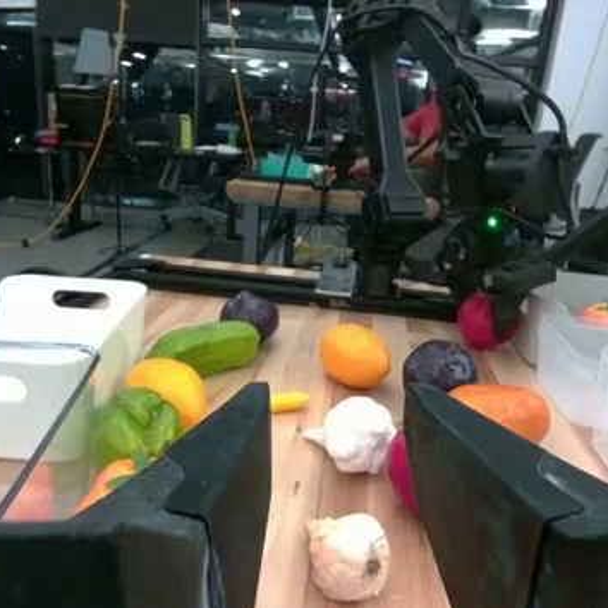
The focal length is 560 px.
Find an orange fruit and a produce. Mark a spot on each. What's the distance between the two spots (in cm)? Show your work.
Orange fruit: at (505, 402), depth ~ 41.7 cm
Produce: at (347, 541), depth ~ 29.7 cm
Offset in the image plane ~ 14.3 cm
Depth offset = 41.7 - 29.7 = 12.0 cm
Distance = sqrt(offset in the image plane**2 + depth offset**2) = sqrt(14.3**2 + 12.0**2) = 18.7 cm
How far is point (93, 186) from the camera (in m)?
4.38
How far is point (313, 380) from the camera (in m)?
0.56
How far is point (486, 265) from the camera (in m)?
0.61
